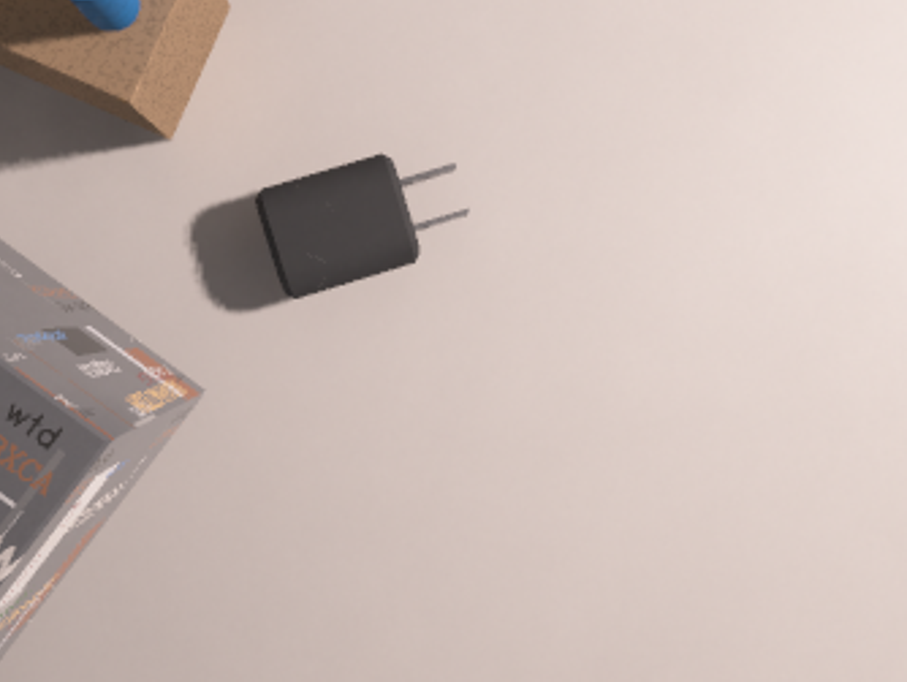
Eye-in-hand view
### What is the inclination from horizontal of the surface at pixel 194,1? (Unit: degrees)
89

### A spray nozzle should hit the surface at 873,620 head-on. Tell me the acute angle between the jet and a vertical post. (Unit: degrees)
0

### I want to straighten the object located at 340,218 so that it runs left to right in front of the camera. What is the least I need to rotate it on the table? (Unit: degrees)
17

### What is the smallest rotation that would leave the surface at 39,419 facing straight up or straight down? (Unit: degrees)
0

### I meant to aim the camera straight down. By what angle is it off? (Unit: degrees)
6

